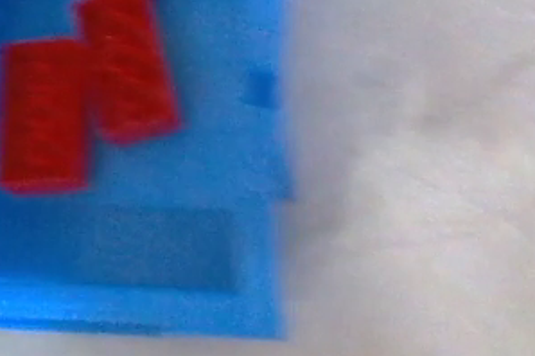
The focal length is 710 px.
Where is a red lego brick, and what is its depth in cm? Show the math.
Pixel: (42, 123)
Endpoints: (41, 40), (41, 193)
Size in the image = 193 − 40 = 153 px
Physical size ≈ 6.6 cm
Depth = focal length × physical size / size in the image = 710 × 6.6 / 153 = 30.6 cm
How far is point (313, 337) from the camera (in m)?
0.287
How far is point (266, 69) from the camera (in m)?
0.201
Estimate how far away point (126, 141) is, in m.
0.307
